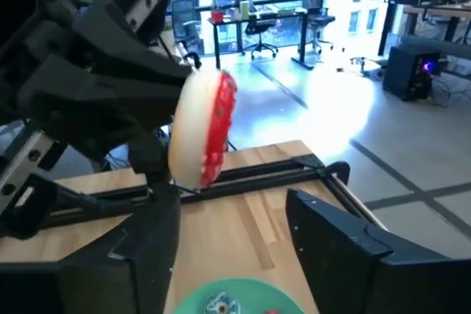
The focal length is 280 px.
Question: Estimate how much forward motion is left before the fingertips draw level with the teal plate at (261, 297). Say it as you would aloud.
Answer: Twenty-one centimetres

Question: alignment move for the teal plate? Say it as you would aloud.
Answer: Six centimetres right, then twenty-eight centimetres down

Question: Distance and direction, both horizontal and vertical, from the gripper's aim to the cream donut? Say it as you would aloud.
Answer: One centimetre left, then four centimetres up

